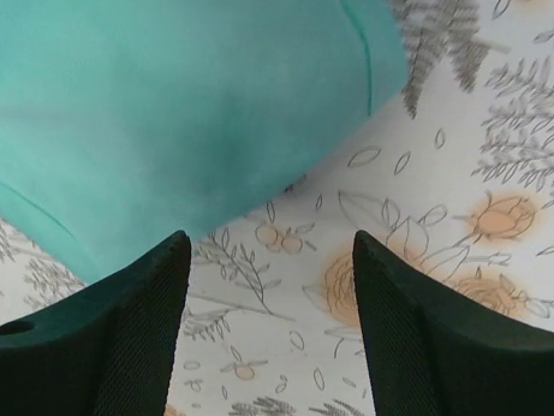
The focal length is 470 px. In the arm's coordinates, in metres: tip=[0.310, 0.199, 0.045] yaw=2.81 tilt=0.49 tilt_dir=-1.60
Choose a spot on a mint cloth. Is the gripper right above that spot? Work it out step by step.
Mint cloth: pixel (125, 60)
Going straight down, the gripper lands at: (284, 196)
Gap right in the image ≈ -0.053 m
Gap up in the image ≈ 0.050 m
Image right, in the arm's axes = (cos(yaw), sin(yaw)) = (cos(2.81), sin(2.81)) = (-0.946, 0.326)
Image up, in the arm's axes = (-sin(yaw), cos(yaw)) = (-0.326, -0.946)
Move = gap right · image right + gap up · image up = -0.053 · (-0.946, 0.326) + 0.050 · (-0.326, -0.946) = (0.034, -0.065) m
New position = tip + move = (0.310, 0.199) + (0.034, -0.065) = (0.344, 0.134) m
Length of the move = √(0.034² + (-0.065)²) = 0.073 m
Lined up (within 0.02 m)? 0.073 ≥ 0.02, so no
